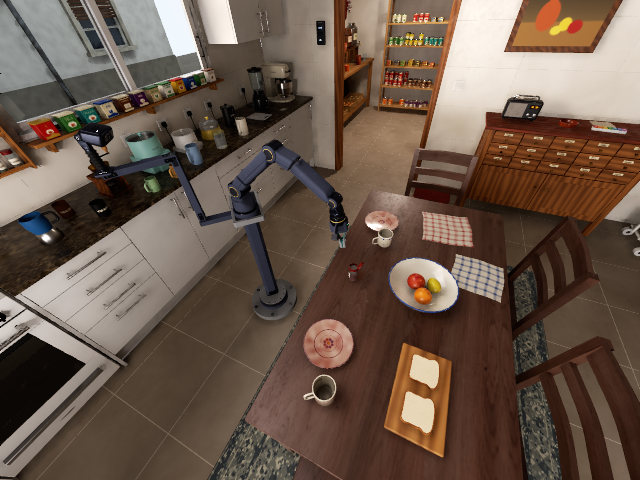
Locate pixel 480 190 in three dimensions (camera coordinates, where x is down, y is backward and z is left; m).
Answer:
(-0.497, -2.529, -1.613)

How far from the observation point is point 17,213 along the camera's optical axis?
147.4 centimetres

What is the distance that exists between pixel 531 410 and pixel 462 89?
2.569 meters

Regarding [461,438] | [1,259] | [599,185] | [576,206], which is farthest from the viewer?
[576,206]

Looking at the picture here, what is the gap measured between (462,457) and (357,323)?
510 mm

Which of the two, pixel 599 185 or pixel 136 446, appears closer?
pixel 136 446

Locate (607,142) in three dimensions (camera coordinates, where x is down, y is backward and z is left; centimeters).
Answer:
(-74.1, -191.3, -218.5)

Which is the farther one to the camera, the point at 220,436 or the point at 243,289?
the point at 243,289

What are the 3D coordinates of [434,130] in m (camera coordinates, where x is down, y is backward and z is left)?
(-1.171, -2.692, -1.225)

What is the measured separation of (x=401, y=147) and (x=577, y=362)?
3.632 meters

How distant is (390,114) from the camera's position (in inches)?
197.92

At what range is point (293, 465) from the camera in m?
1.320

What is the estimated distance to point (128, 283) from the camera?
1.591 metres

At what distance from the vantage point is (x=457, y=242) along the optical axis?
1.385 metres

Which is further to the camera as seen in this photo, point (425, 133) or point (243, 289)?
point (425, 133)

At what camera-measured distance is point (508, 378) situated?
897 millimetres

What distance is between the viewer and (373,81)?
202.80 inches

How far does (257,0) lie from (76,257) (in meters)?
2.518

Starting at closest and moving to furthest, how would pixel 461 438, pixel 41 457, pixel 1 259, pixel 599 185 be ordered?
1. pixel 461 438
2. pixel 1 259
3. pixel 41 457
4. pixel 599 185

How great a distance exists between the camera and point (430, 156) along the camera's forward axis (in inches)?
70.45

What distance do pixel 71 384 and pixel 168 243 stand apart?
933mm

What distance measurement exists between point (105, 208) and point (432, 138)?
2.935 m

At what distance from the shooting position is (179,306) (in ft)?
6.744
